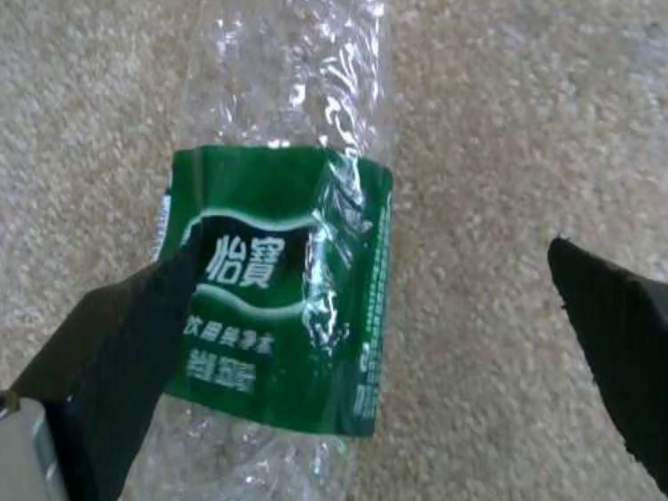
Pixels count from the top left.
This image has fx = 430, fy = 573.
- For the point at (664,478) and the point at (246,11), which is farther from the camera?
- the point at (246,11)
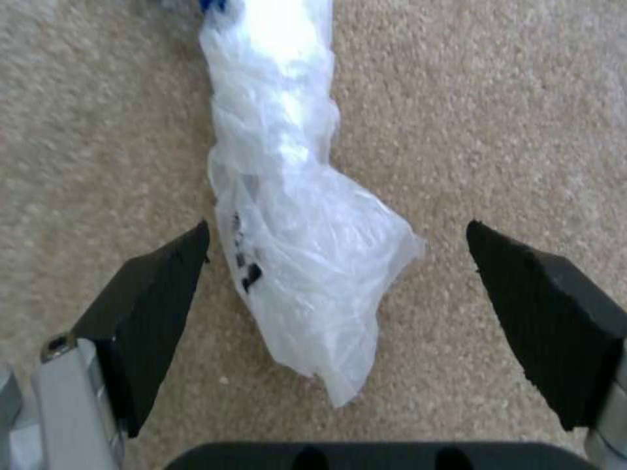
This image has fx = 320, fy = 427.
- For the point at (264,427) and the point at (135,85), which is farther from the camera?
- the point at (135,85)
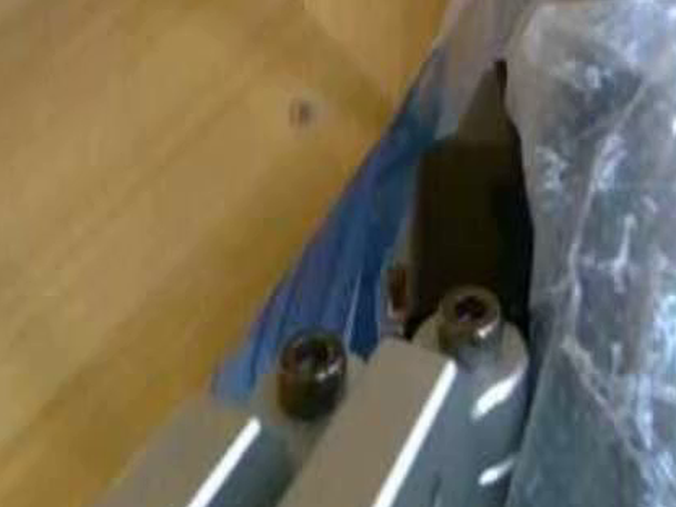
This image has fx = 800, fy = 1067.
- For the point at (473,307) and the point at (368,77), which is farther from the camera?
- the point at (368,77)
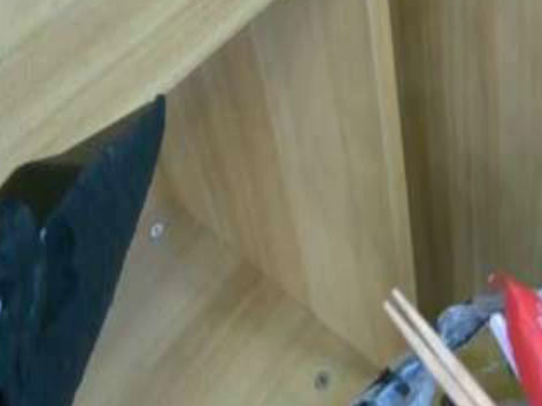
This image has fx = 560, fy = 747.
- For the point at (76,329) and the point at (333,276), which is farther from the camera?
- the point at (333,276)
